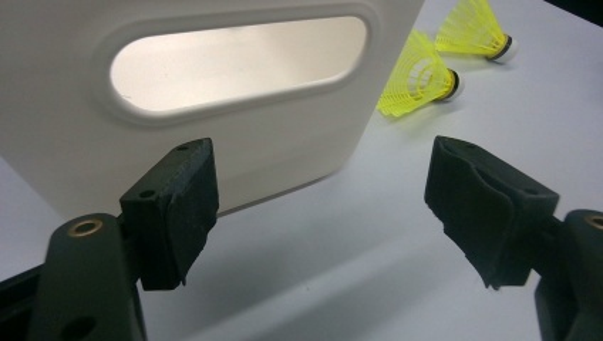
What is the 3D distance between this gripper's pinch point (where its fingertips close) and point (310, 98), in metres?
0.03

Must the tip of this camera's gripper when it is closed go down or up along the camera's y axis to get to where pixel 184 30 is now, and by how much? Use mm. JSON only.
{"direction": "up", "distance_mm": 33}

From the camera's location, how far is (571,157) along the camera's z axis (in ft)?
0.84

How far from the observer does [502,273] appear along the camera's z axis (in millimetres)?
77

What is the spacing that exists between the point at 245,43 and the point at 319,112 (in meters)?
0.18

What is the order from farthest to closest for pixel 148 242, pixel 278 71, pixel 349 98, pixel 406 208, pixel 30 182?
pixel 278 71 > pixel 406 208 > pixel 349 98 > pixel 30 182 > pixel 148 242

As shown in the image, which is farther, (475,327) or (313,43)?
(313,43)

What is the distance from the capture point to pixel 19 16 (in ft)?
0.22

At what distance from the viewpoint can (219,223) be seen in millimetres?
168

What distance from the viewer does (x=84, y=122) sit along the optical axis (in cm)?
9.0

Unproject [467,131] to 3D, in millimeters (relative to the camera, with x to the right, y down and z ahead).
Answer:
(138, -33, 257)

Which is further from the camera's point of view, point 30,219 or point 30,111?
point 30,219

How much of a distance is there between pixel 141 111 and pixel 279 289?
103 millimetres

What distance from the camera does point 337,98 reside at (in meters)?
0.14

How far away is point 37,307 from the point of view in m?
0.05

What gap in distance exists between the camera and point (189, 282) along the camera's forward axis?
0.487 feet

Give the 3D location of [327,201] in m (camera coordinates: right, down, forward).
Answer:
(0.016, 0.019, 0.189)

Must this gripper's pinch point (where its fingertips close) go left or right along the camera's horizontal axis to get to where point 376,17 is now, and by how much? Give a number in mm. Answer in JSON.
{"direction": "right", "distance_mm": 22}

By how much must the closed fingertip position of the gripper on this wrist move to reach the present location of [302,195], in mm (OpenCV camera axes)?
(-4, 20, 80)

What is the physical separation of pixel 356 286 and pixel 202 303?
0.08 meters

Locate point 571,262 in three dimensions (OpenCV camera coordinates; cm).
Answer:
(5.5, 1.9, 6.2)

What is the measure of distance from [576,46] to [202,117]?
539 millimetres

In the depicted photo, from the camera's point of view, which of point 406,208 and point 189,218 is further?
point 406,208

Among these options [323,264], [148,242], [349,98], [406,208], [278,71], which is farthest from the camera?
[278,71]

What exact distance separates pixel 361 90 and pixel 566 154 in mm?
230

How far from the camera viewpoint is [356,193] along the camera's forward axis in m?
0.20
